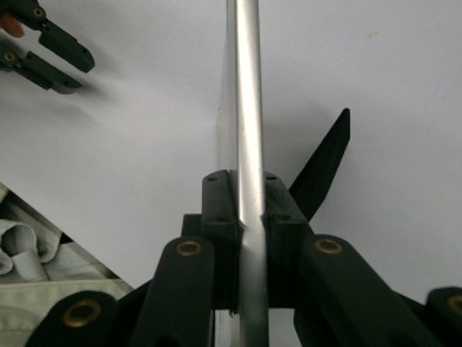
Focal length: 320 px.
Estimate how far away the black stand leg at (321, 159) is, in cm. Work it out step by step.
Physical span ≈ 1.9 cm
Edge pixels: (312, 154), (336, 169)
Span in pixels = √((336 − 312)² + (169 − 154)²) = 28 px
Depth = focal length × physical span ÷ span in pixels = 320 × 1.9 ÷ 28 = 21.7 cm
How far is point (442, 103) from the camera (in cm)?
22.0
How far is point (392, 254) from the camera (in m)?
0.21
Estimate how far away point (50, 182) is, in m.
0.26
